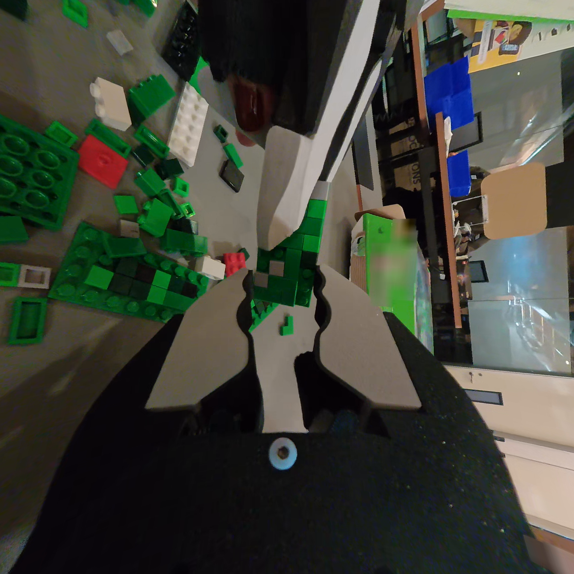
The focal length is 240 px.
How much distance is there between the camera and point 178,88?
0.468ft

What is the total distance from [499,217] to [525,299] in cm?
250.5

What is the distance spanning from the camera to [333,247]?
310mm

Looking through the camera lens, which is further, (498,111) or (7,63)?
(498,111)

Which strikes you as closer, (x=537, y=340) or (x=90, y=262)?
(x=90, y=262)

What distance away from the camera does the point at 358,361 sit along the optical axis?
0.243 ft

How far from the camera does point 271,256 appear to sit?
124mm

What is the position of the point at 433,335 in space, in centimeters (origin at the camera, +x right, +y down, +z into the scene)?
(220.0, 73.3, 361.3)

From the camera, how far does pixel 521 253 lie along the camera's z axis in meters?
2.874

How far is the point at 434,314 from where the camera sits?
3550 mm

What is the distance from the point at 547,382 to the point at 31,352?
175.98 inches

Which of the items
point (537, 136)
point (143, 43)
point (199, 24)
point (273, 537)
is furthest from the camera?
point (537, 136)

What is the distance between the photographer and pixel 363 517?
0.136ft

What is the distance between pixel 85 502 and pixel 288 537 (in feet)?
0.129

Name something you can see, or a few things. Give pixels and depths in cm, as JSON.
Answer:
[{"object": "white plate", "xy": [189, 124], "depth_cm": 14.3}, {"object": "red plate", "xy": [102, 161], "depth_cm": 10.5}]

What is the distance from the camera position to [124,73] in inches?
4.66

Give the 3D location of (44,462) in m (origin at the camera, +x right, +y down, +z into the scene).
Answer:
(-0.088, 0.063, 0.087)

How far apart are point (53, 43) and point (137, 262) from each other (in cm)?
9.2
